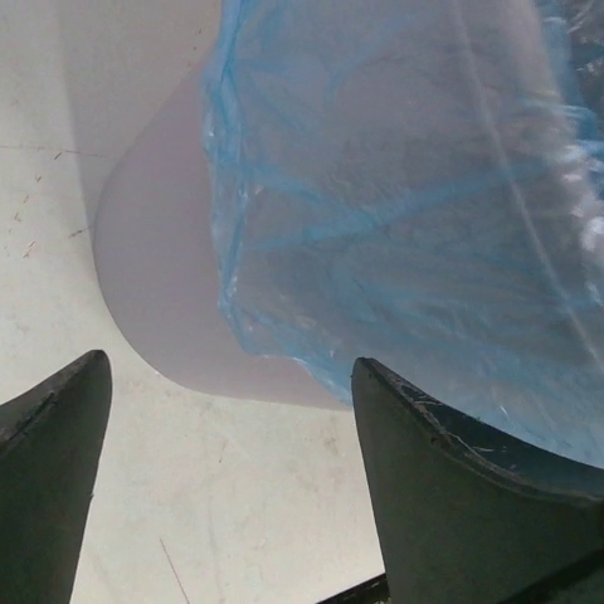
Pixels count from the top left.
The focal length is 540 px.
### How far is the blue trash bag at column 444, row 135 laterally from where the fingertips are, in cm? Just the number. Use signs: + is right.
+4.2

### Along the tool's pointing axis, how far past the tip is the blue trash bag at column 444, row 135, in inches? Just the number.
0.4

